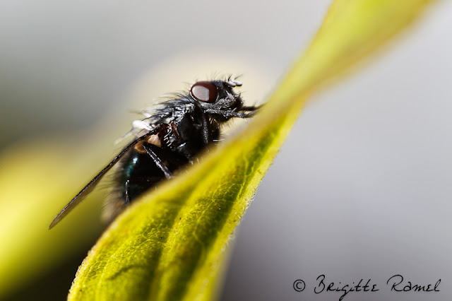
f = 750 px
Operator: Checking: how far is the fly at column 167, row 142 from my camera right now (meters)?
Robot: 0.031 meters.
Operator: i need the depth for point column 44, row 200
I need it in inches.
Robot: 1.6 inches.
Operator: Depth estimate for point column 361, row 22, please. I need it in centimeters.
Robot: 2.0 centimeters.
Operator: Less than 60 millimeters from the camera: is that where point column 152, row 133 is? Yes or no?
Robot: Yes.
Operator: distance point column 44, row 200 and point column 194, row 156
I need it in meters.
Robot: 0.012 meters.
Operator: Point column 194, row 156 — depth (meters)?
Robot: 0.031 meters.
